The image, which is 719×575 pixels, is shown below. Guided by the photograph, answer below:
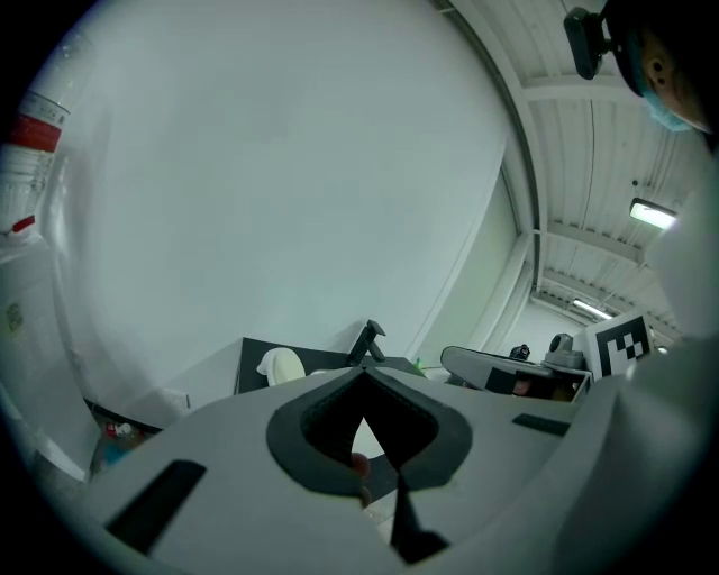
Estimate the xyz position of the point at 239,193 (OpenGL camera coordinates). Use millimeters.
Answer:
(-282, 216, -316)

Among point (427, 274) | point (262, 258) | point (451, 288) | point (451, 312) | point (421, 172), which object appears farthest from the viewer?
point (451, 312)

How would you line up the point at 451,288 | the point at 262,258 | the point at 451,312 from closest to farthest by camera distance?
the point at 262,258 < the point at 451,288 < the point at 451,312

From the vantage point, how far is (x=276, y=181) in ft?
1.14

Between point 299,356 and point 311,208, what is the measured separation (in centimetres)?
44.5

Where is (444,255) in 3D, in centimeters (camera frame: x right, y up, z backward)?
(40.0, 14.8, -76.0)

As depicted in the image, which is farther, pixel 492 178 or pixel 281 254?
pixel 492 178

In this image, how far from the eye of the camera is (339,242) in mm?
489

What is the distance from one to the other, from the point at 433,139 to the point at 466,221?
0.45 meters

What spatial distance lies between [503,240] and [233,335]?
2433 mm

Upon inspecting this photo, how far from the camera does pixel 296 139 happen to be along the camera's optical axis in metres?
0.33

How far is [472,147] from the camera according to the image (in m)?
0.62

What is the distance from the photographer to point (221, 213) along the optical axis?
0.31 m

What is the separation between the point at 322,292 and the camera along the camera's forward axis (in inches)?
20.41

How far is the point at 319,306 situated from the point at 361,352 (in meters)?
0.24

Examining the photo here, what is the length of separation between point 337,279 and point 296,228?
19.6 cm

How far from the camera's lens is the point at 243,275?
15.22 inches

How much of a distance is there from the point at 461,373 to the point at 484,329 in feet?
8.17

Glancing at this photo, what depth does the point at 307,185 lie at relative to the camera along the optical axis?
0.39 m

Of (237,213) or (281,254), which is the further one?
(281,254)

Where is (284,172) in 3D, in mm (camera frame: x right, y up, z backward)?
(-186, 278, -348)

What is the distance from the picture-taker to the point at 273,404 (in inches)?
2.40

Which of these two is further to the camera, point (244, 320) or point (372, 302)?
point (372, 302)
